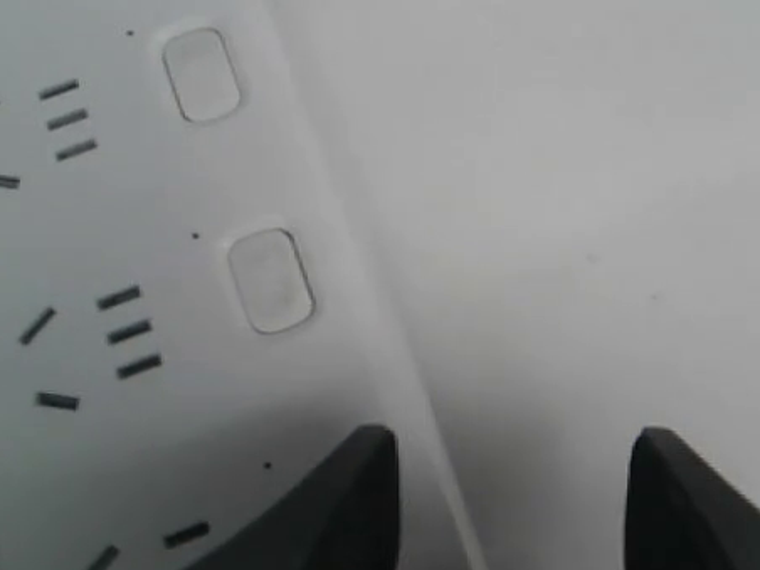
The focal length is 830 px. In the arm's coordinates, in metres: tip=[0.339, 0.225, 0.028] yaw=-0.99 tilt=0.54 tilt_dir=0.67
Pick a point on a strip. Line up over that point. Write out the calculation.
Strip: pixel (46, 316)
Where the gripper would land: (515, 516)
Gap right in the picture ≈ -0.077 m
Gap up in the picture ≈ 0.032 m
Picture right, in the arm's axes = (cos(yaw), sin(yaw)) = (cos(-0.99), sin(-0.99)) = (0.549, -0.836)
Picture up, in the arm's axes = (-sin(yaw), cos(yaw)) = (0.836, 0.549)
Move = gap right × picture right + gap up × picture up = -0.077 × (0.549, -0.836) + 0.032 × (0.836, 0.549) = (-0.016, 0.082) m
New position = tip + move = (0.339, 0.225) + (-0.016, 0.082) = (0.323, 0.307) m
Length of the move = √((-0.016)² + 0.082²) = 0.084 m
Lined up before the move (within 0.02 m)? 0.084 ≥ 0.02, so no
